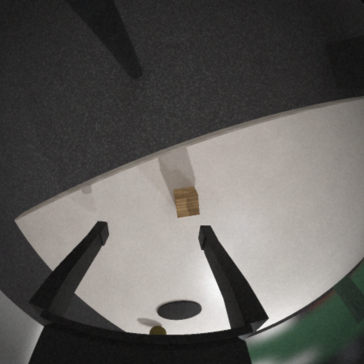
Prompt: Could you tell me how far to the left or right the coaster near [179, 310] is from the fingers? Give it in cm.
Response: Around 4.2 centimeters to the right.

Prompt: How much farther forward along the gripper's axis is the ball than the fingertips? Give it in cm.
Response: 0.8 centimeters along the approach axis.

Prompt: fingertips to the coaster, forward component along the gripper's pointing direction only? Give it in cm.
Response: Estimated 2.4 centimeters.

